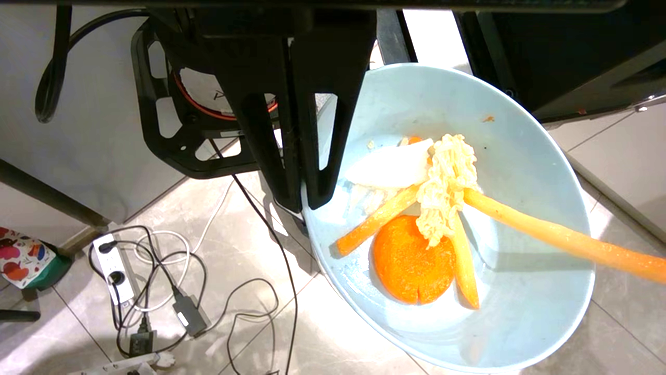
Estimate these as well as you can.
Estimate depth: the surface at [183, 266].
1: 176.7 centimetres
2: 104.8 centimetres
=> 2
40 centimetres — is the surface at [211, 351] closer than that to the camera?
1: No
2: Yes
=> 1
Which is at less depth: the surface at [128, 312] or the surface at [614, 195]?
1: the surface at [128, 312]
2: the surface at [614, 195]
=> 1
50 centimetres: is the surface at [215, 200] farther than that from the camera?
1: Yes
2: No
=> 1
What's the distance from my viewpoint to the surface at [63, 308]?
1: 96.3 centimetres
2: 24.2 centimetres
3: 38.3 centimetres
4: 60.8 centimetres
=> 1
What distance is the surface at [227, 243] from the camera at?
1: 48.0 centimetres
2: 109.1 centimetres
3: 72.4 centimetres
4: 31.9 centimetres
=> 2
